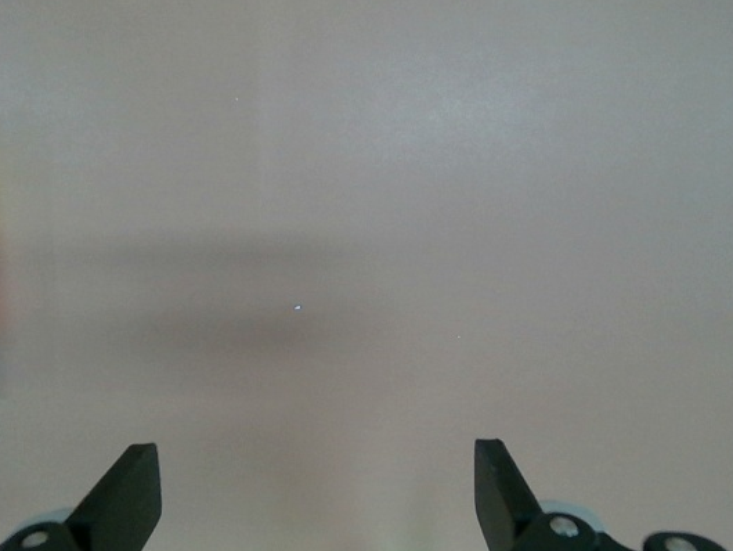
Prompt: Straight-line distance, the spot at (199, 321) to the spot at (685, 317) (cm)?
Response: About 58.1cm apart.

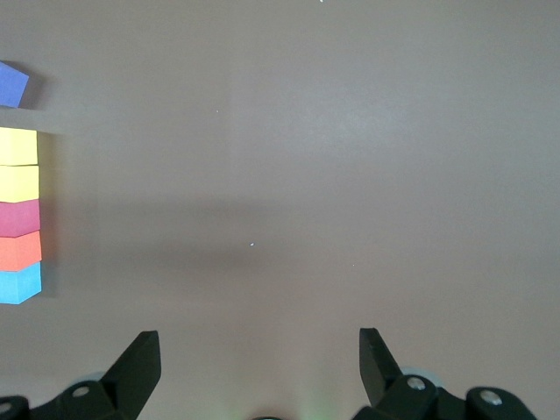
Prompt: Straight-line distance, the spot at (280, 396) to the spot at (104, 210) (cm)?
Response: About 50.7cm apart.

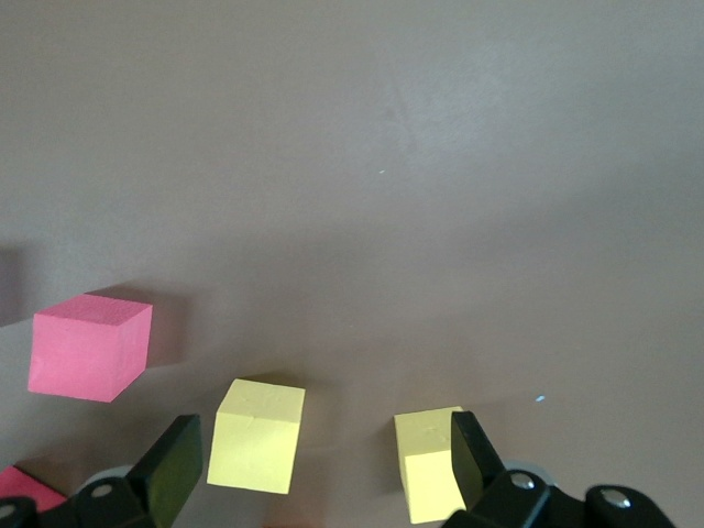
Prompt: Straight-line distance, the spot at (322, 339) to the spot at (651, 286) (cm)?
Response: About 29.1cm apart.

